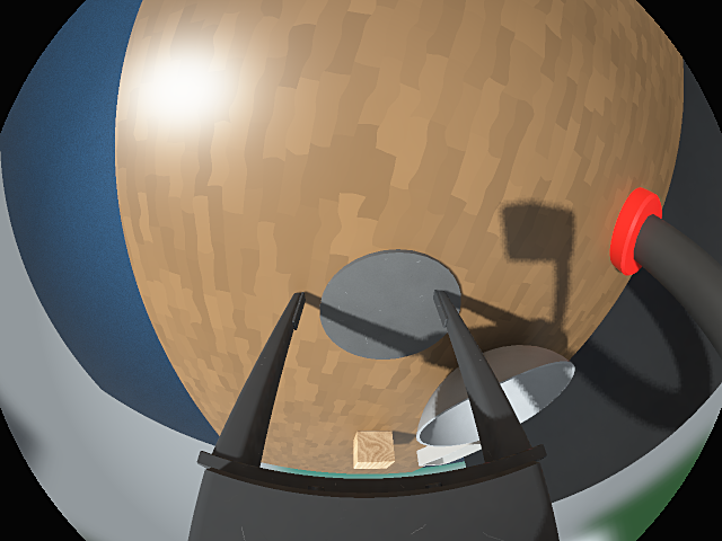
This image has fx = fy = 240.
What move in the gripper's own frame would carry the fingertips to the tray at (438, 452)?
Answer: 135 millimetres to the right, 363 millimetres down and 9 millimetres back
which way to nudge the arm for point (512, 238), left or right
Answer: right
Is the bowl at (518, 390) left or right of the robot hand?
Answer: right
